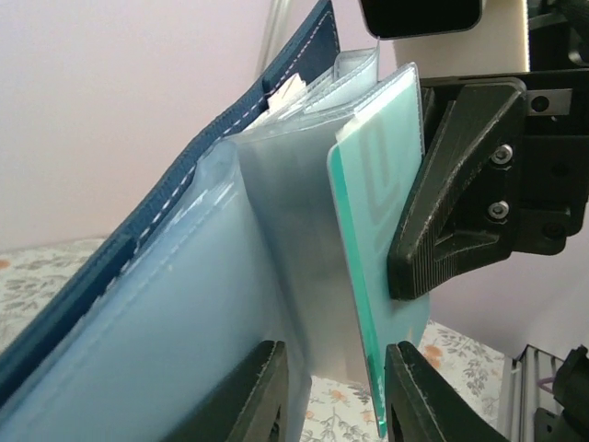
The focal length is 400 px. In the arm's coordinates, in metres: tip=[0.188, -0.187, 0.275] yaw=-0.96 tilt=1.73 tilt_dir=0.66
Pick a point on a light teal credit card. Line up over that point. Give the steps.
Light teal credit card: at (375, 156)
Spot straight below the gripper: (337, 364)
Gap right in the picture ≈ -0.005 m (measured in the arm's xy plane; from this camera angle, the point appears right of the landing spot)
Gap up in the picture ≈ 0.006 m
Picture right, in the arm's axes = (cos(yaw), sin(yaw)) = (cos(-0.96), sin(-0.96)) = (0.574, -0.819)
Picture up, in the arm's axes = (-sin(yaw), cos(yaw)) = (0.819, 0.574)
Move = gap right * picture right + gap up * picture up = -0.005 * (0.574, -0.819) + 0.006 * (0.819, 0.574) = (0.002, 0.008) m
New position = tip + move = (0.188, -0.187) + (0.002, 0.008) = (0.190, -0.179) m
Length of the move = sqrt(0.002^2 + 0.008^2) = 0.008 m
Lined up already (within 0.02 m)? 0.008 < 0.02, so yes
